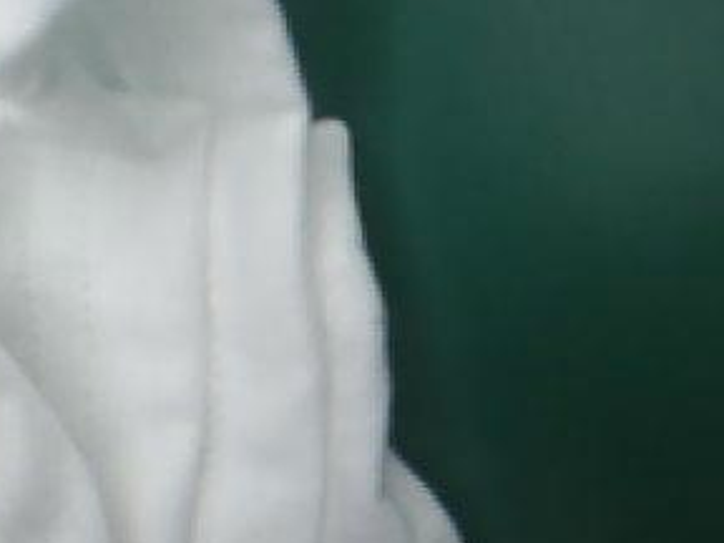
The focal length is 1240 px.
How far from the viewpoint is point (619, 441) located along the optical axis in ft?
0.392

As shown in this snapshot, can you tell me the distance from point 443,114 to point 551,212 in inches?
0.53

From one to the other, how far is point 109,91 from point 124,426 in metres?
0.033

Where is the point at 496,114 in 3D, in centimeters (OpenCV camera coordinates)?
(1.2, -1.4, 11.6)

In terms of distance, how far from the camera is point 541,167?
116 mm

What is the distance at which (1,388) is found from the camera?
0.404 feet

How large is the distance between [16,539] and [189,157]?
0.043m

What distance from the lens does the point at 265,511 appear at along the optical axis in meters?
0.121

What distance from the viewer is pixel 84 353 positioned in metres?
0.123

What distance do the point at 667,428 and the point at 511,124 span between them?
32 mm

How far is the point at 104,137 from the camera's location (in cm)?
12.2

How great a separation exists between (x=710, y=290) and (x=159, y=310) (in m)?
0.051

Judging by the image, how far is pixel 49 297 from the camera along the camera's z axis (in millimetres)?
123

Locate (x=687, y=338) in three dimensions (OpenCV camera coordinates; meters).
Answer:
(0.029, 0.006, 0.115)

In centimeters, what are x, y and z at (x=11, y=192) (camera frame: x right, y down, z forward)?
(-3.5, -0.8, 12.3)

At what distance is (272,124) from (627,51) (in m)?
0.033

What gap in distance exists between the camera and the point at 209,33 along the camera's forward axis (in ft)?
0.390

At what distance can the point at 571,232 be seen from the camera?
0.116m
